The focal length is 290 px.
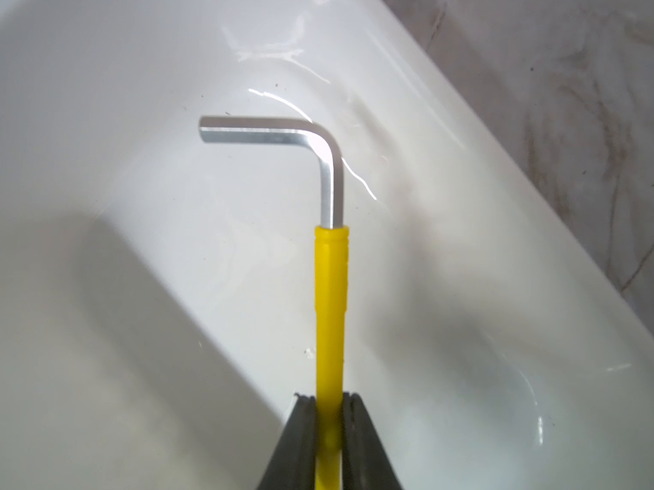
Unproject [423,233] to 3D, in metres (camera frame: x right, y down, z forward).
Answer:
(0.043, -0.005, 0.128)

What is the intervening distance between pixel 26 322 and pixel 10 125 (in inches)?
3.28

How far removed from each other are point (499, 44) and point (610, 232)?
97mm

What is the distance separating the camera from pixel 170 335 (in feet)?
0.432

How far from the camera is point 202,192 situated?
0.129m

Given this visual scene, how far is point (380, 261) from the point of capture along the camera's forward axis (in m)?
0.129

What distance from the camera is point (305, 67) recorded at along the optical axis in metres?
0.128

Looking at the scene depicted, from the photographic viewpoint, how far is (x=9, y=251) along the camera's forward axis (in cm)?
13.2

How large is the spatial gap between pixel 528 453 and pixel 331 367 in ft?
0.389

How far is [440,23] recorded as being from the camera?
0.130 m

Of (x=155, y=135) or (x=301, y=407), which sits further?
(x=155, y=135)

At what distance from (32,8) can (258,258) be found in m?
0.143

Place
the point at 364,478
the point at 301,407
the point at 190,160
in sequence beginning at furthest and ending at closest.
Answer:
the point at 190,160
the point at 301,407
the point at 364,478

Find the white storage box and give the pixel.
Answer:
(503, 189)

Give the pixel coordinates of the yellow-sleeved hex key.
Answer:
(331, 300)

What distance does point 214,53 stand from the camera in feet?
0.423

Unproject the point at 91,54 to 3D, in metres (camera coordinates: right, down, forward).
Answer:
(-0.105, -0.079, 0.129)

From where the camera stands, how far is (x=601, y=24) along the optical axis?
13.1cm
